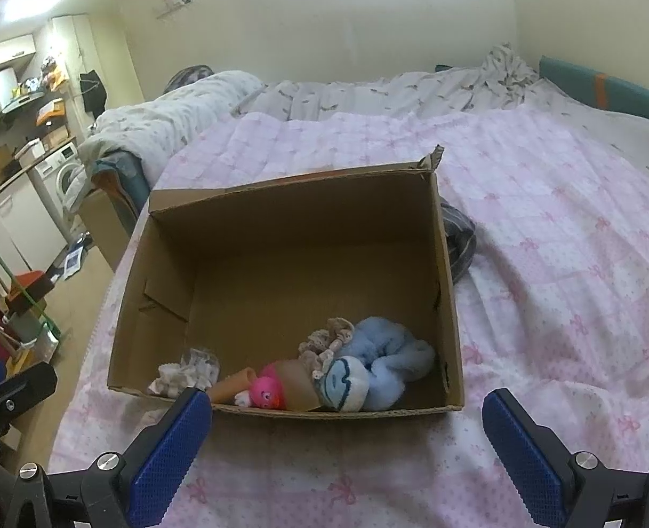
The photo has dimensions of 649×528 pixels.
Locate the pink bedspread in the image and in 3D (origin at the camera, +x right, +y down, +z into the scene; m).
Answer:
(591,313), at (0.273, 0.044, 0.252)

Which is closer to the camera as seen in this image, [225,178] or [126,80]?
[225,178]

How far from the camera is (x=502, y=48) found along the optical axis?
1.186 meters

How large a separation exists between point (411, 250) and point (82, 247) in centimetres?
257.7

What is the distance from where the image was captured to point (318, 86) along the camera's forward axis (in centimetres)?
121.9

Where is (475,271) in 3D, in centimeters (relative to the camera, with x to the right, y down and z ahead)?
(17.6, 0.6, 35.5)

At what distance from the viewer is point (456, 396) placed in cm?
17.6

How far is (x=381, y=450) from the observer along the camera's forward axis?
0.714 feet

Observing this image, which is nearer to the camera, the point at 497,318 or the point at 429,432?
the point at 429,432

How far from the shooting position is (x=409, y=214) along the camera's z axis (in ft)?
0.973

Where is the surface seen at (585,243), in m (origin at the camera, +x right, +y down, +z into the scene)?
(0.332, -0.036, 0.324)

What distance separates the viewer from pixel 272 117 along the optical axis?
0.937 meters

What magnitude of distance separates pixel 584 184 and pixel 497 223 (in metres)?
0.247

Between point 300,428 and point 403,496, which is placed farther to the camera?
point 300,428

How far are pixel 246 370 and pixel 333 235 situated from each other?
0.158m

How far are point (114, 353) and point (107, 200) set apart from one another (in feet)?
2.546

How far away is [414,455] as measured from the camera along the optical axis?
20.6cm

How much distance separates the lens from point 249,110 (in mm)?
960
